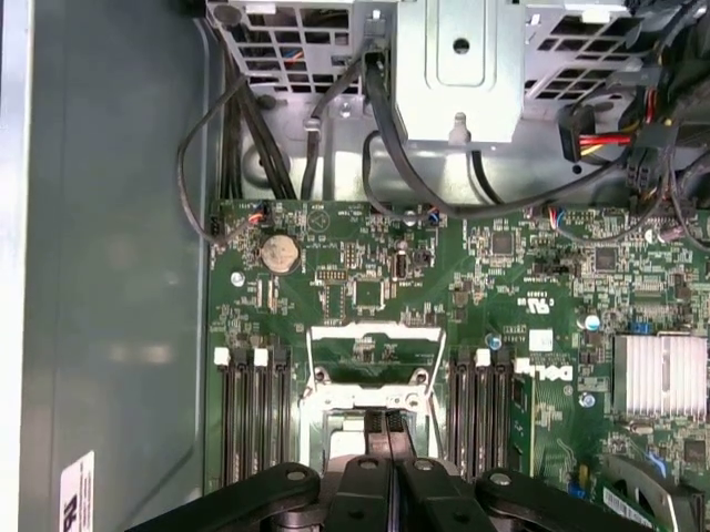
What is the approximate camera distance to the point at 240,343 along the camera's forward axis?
0.808 ft

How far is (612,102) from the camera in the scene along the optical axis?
25.5 centimetres

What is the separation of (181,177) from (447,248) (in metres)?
0.14

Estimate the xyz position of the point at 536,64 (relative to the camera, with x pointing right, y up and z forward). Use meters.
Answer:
(0.090, 0.103, 0.214)

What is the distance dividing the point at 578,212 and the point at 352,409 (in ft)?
0.55

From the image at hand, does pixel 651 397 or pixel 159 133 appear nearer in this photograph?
pixel 159 133

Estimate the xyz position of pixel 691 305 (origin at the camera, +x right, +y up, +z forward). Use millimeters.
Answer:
(193, -18, 247)

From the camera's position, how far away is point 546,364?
0.25 metres

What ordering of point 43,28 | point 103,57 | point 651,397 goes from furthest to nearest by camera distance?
point 651,397 > point 103,57 > point 43,28

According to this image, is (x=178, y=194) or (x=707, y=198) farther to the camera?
(x=707, y=198)

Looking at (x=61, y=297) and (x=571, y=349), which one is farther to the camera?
(x=571, y=349)

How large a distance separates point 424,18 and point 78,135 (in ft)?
0.42

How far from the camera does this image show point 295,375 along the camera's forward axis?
246mm

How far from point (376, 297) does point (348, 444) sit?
0.08 meters

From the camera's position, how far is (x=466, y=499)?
9.5cm

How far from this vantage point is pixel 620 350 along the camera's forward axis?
240 mm

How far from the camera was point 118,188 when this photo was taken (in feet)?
0.51

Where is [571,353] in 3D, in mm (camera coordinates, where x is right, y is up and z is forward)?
(124, -44, 247)

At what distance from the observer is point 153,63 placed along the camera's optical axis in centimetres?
18.1

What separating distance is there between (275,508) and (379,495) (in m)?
0.02

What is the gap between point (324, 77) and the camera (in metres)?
0.23

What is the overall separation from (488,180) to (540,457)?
0.532ft

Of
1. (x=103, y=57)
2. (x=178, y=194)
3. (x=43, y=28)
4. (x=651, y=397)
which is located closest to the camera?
(x=43, y=28)
